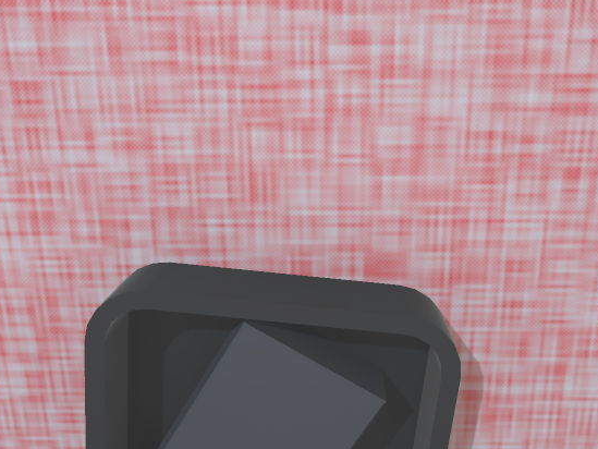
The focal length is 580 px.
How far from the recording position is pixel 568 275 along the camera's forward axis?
0.17 metres

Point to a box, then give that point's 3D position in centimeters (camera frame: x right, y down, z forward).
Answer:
(271,411), at (-0.8, 5.4, 16.7)

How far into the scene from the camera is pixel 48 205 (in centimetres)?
17.9

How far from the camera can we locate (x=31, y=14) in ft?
0.54

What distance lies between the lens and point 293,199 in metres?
0.17

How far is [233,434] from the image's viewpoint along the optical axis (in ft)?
0.56

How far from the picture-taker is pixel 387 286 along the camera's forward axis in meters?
0.18

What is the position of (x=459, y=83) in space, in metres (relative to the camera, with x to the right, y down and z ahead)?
(0.046, -0.040, 0.162)

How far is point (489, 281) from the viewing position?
177mm

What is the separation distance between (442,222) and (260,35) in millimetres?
76

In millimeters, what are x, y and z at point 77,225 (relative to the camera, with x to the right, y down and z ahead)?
(-67, 0, 180)

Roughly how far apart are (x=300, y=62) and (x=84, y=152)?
69 mm

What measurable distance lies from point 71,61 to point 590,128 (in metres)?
0.15

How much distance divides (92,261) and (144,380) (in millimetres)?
42

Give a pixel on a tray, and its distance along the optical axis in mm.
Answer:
(181, 348), 186 mm

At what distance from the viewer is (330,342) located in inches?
7.06
